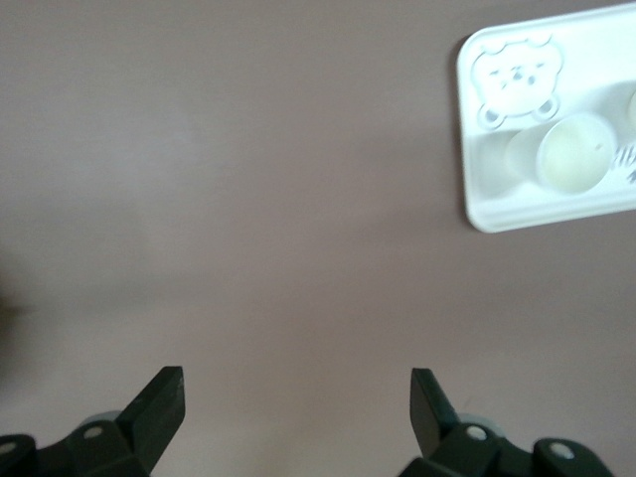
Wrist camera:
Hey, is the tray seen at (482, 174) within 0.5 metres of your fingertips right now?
yep
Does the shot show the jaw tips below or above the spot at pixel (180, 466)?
above
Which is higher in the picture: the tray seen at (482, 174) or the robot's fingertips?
the tray seen at (482, 174)
